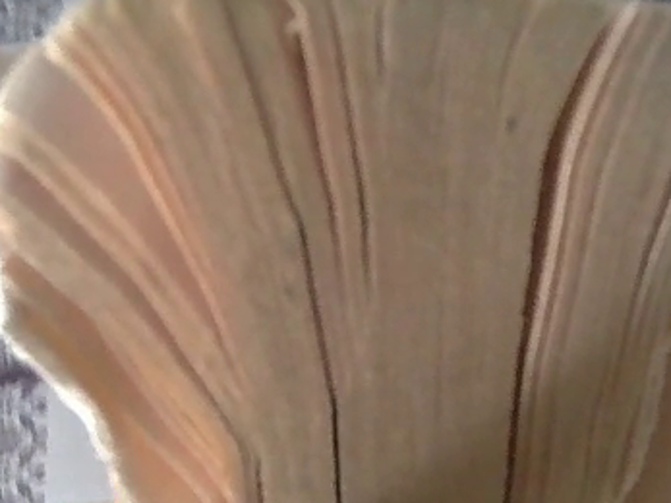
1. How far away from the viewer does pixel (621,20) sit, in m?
around 0.055 metres
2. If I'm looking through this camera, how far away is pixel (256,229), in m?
around 0.054 metres
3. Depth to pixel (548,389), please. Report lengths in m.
around 0.056 metres
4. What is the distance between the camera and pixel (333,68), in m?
around 0.054 metres
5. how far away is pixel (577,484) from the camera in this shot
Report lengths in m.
around 0.057 metres
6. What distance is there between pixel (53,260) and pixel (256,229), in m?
around 0.015 metres
